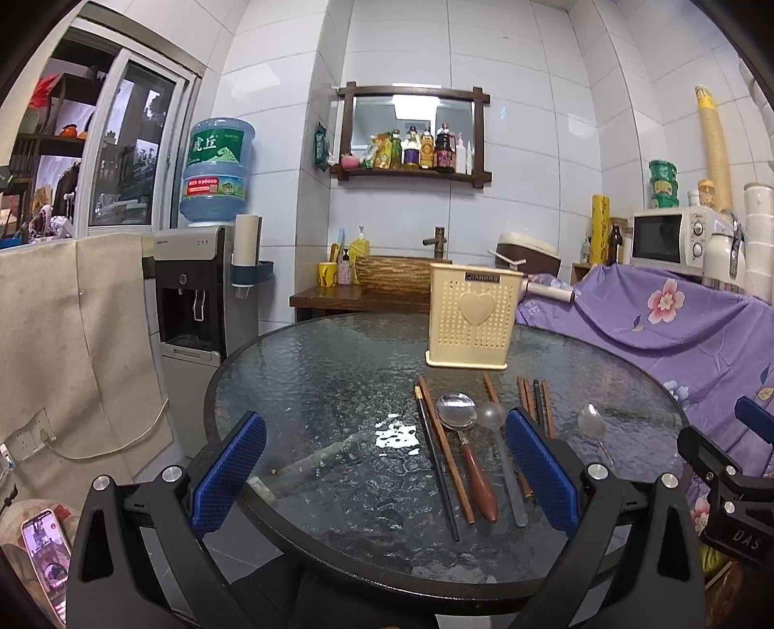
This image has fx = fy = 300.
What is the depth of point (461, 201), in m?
1.334
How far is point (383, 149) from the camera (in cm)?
122.3
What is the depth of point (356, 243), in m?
1.355
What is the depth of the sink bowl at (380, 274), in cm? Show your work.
Physical size ≈ 13.0 cm
Edges: (402, 293), (403, 256)
Size in the image = √((403 - 402)² + (293 - 256)²) = 37 px
Distance = focal length · physical size / size in the image = 300 · 13.0 / 37 = 105.4 cm
